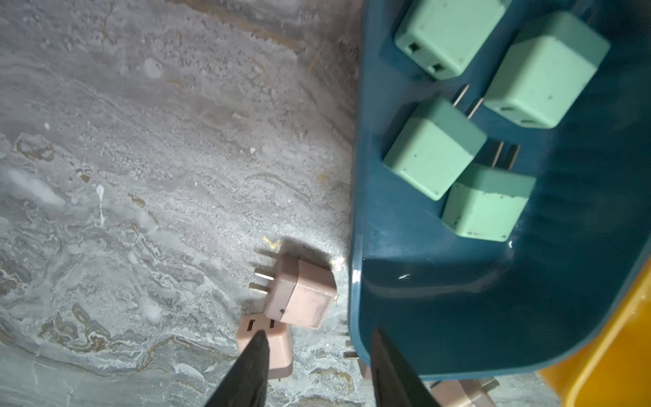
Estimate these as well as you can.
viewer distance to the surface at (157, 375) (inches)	8
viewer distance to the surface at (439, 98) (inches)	5
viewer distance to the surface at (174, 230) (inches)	7
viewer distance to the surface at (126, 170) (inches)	6
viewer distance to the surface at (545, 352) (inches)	6
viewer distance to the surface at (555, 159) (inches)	6
